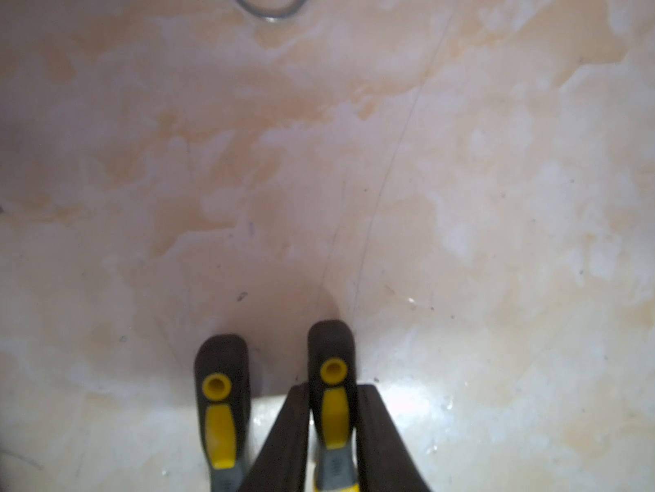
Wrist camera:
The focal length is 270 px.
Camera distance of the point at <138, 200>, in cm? Roughly 8.9 cm
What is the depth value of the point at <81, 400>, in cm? Roughly 9.6 cm
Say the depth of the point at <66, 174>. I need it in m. Roughly 0.085 m
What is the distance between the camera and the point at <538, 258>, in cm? Roughly 10.7 cm
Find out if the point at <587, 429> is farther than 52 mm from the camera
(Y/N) Y
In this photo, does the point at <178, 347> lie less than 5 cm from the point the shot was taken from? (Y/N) N
